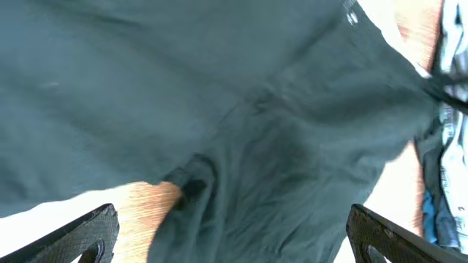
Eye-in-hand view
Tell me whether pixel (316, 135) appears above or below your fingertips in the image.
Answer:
above
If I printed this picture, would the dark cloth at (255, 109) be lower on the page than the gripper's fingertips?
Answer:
no
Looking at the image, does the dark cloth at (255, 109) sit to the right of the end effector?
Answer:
yes
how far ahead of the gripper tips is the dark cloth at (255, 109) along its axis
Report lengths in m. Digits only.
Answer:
0.171
